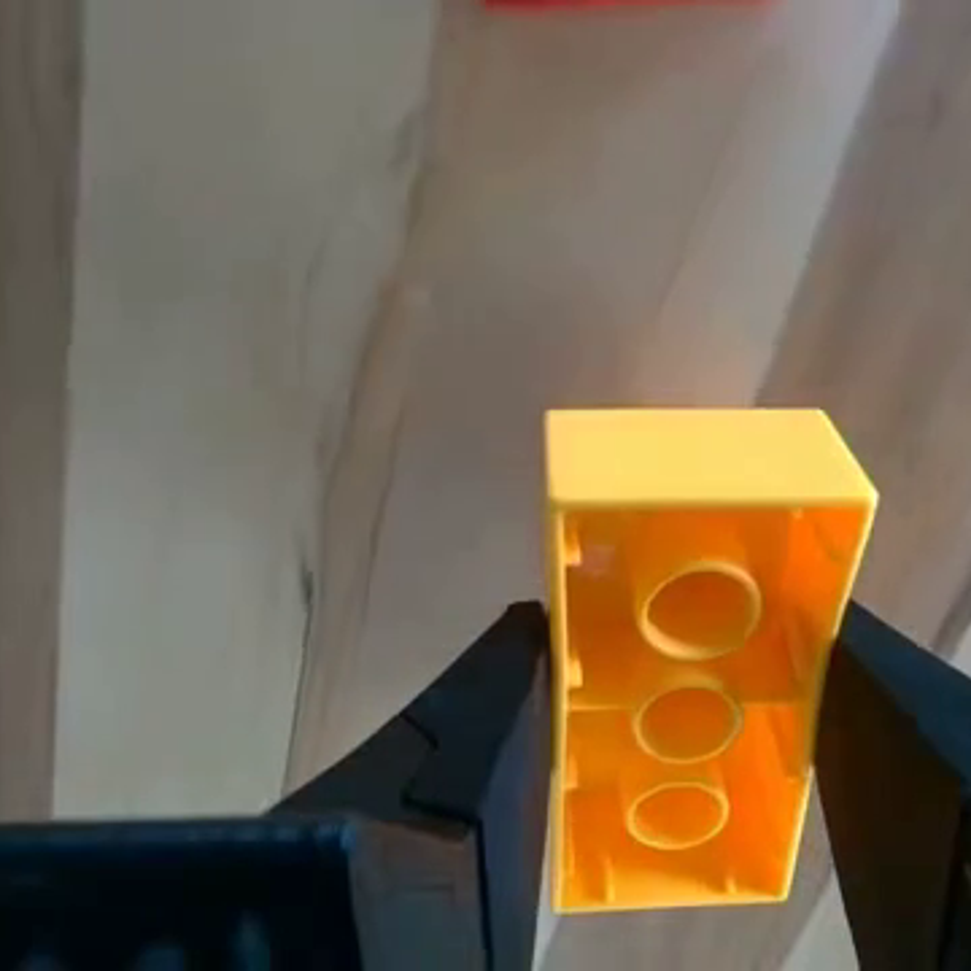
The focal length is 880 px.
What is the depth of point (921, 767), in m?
0.067
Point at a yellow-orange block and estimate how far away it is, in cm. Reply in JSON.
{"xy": [713, 503], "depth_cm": 8.3}
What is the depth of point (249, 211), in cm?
10.7
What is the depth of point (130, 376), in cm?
11.5
